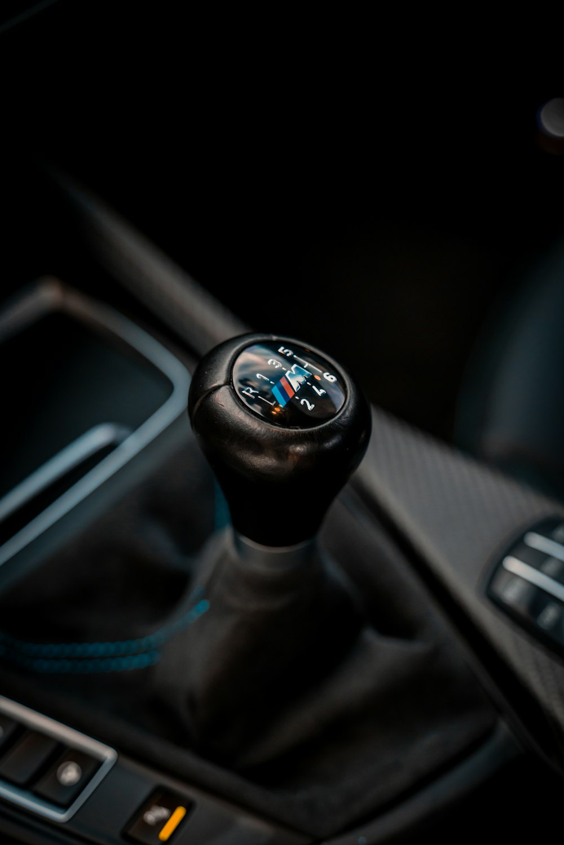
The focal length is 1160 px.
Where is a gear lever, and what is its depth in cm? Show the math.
Pixel: (271, 543)
Edge pixels: (240, 760), (291, 341)
Size in pixels = √((291 − 240)² + (760 − 341)²) = 422 px
True size ≈ 12.5 cm
Distance from the camera = focal length × true size ÷ size in pixels = 1160 × 12.5 ÷ 422 = 34.4 cm
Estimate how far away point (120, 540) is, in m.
0.389
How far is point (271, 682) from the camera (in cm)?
35.7
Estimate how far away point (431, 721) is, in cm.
35.9
